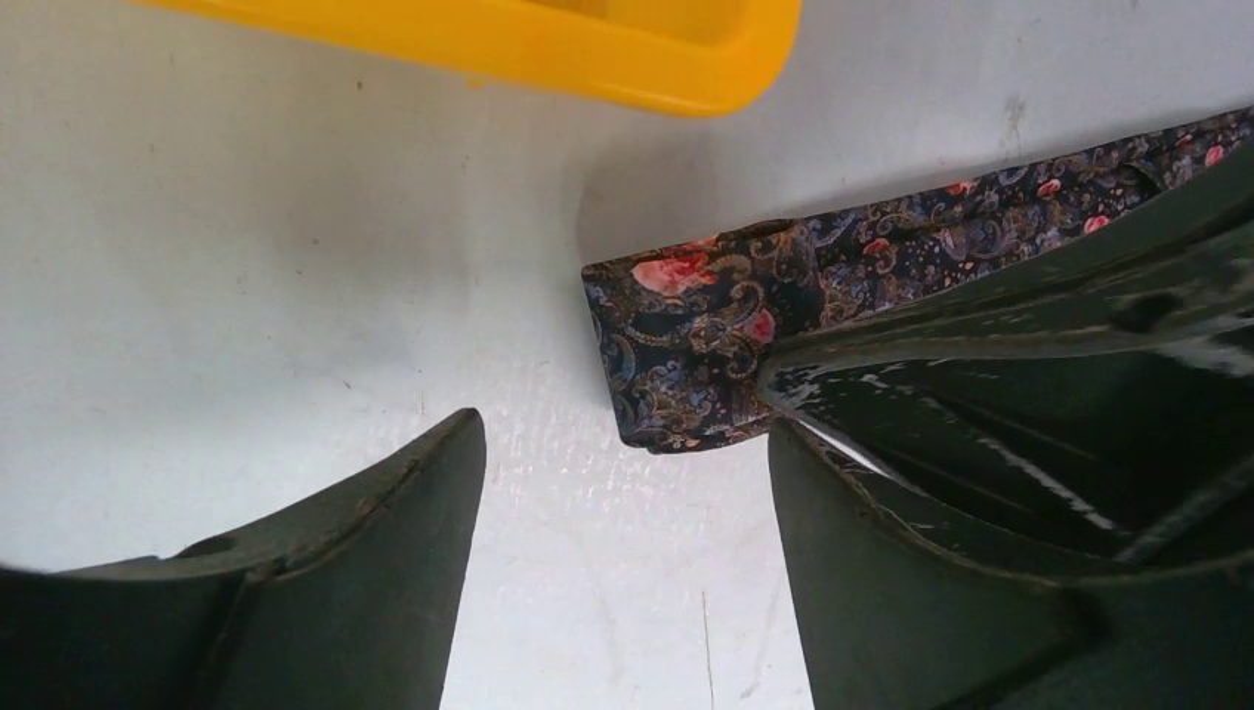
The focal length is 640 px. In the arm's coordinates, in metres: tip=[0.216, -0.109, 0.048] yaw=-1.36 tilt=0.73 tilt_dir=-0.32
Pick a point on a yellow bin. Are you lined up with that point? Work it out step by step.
Yellow bin: pixel (685, 58)
Spot straight below the gripper: (562, 381)
Offset right in the image ≈ 0.003 m
Offset up in the image ≈ 0.078 m
Image right, in the arm's axes = (cos(yaw), sin(yaw)) = (cos(-1.36), sin(-1.36)) = (0.209, -0.978)
Image up, in the arm's axes = (-sin(yaw), cos(yaw)) = (0.978, 0.209)
Move = offset right · image right + offset up · image up = 0.003 · (0.209, -0.978) + 0.078 · (0.978, 0.209) = (0.077, 0.013) m
Target = tip + move = (0.216, -0.109) + (0.077, 0.013) = (0.293, -0.096) m
Distance to move = √(0.077² + 0.013²) = 0.078 m
Lined up (within 0.02 m)? 0.078 ≥ 0.02, so no
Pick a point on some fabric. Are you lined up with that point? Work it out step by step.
Fabric: pixel (694, 303)
Spot straight below the gripper: (562, 381)
Offset right in the image ≈ 0.021 m
Offset up in the image ≈ 0.028 m
Image right, in the arm's axes = (cos(yaw), sin(yaw)) = (cos(-1.36), sin(-1.36)) = (0.209, -0.978)
Image up, in the arm's axes = (-sin(yaw), cos(yaw)) = (0.978, 0.209)
Move = offset right · image right + offset up · image up = 0.021 · (0.209, -0.978) + 0.028 · (0.978, 0.209) = (0.032, -0.015) m
Target = tip + move = (0.216, -0.109) + (0.032, -0.015) = (0.248, -0.124) m
Distance to move = √(0.032² + (-0.015)²) = 0.035 m
Lined up (within 0.02 m)? 0.035 ≥ 0.02, so no
